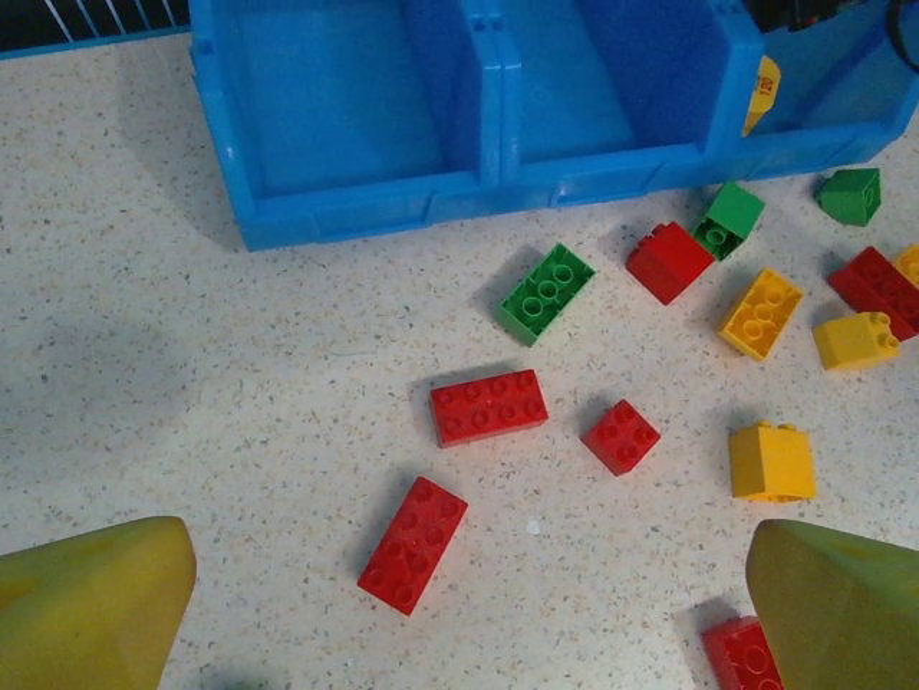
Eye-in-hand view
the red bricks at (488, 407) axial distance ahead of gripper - 20 cm.
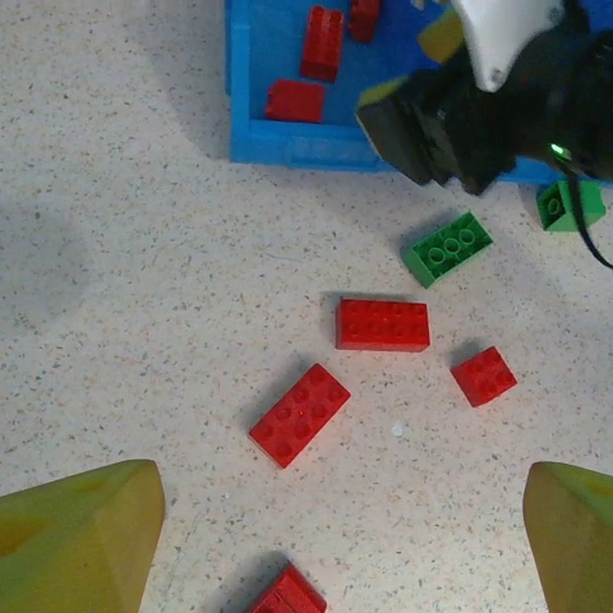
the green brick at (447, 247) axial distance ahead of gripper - 30 cm.
